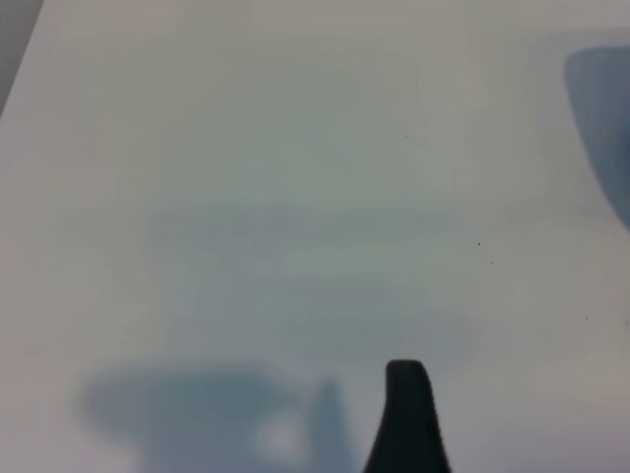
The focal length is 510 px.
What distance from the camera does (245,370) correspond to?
0.910 feet

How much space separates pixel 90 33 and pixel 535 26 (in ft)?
1.189

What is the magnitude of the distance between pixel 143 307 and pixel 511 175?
9.71 inches

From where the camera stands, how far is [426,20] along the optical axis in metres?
0.422

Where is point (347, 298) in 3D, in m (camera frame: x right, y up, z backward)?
(0.016, -0.044, -0.297)

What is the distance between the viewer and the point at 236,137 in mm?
362

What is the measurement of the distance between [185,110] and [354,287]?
186 mm

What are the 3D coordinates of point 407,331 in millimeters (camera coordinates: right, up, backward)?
(48, -60, -285)

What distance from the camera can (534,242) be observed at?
312mm

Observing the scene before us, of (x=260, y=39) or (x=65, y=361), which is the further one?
(x=260, y=39)

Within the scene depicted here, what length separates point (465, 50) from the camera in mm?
402

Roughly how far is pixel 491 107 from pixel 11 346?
343 millimetres

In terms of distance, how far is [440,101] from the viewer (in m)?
0.375

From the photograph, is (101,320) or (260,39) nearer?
(101,320)

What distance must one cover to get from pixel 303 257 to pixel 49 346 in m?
0.151

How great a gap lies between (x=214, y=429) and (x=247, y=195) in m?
0.144

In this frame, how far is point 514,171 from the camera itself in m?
0.340

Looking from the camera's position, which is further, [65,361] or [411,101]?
[411,101]

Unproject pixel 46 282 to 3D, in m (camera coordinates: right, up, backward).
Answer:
(-0.164, -0.035, -0.307)

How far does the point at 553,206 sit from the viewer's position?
0.325 m

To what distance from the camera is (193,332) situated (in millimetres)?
289
